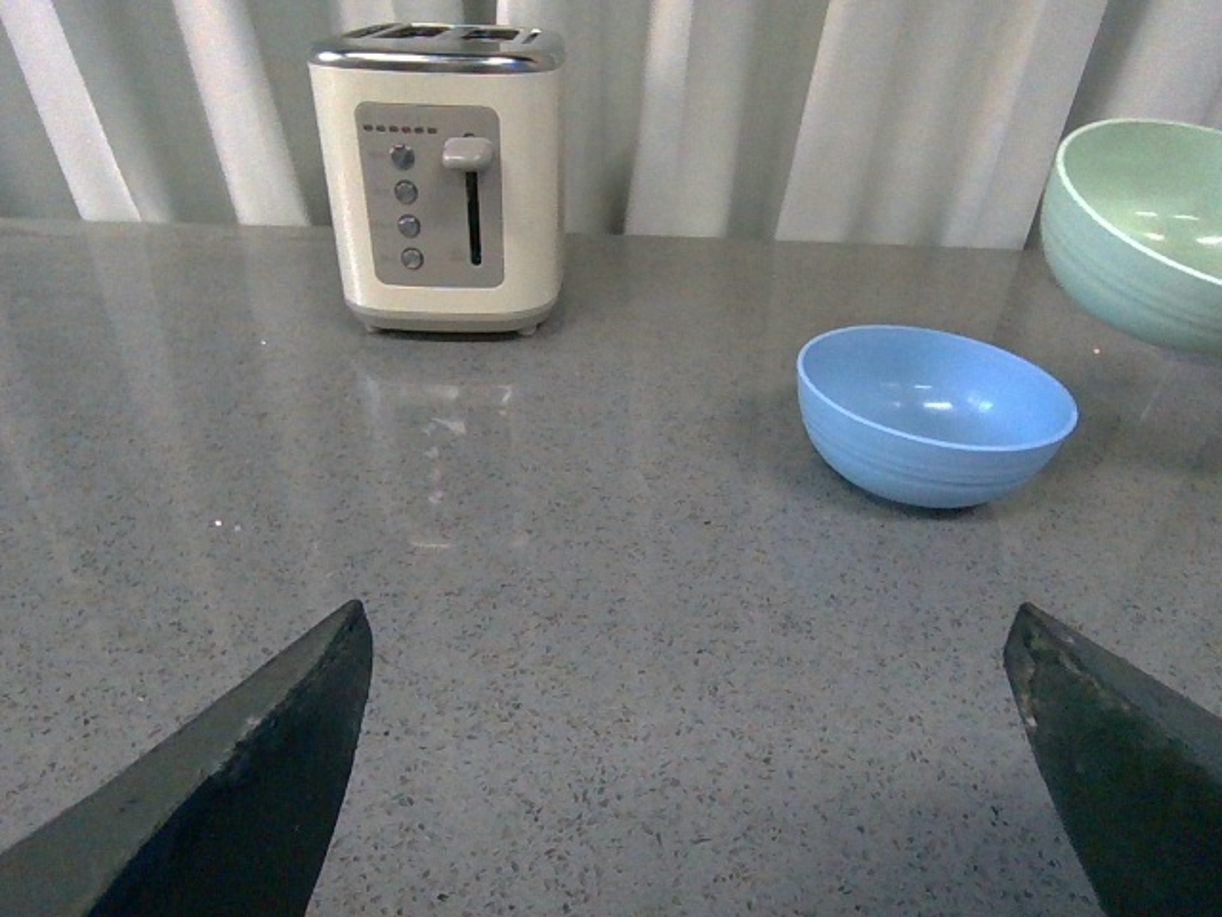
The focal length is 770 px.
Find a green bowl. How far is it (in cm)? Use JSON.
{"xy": [1152, 258], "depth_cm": 31.4}
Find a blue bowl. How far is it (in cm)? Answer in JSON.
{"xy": [930, 419], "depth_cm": 42.2}
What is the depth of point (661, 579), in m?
0.325
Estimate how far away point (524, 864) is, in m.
0.218
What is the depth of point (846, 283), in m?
0.670
